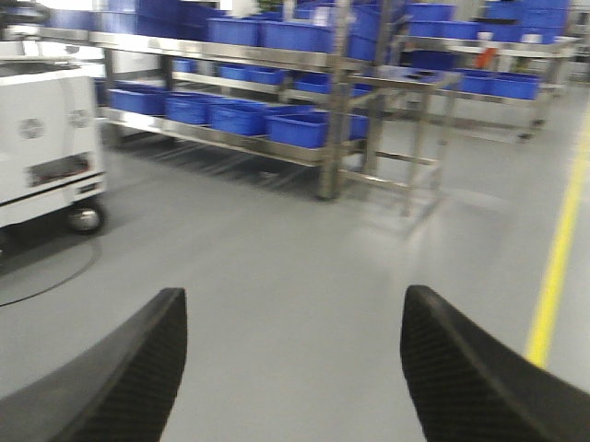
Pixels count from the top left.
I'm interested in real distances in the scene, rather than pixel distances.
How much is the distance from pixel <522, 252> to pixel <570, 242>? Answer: 0.35 m.
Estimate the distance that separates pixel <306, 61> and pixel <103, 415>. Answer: 2.80 m.
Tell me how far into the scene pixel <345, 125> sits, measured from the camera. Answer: 2.86 m.
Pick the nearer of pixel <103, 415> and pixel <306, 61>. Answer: Pixel <103, 415>.
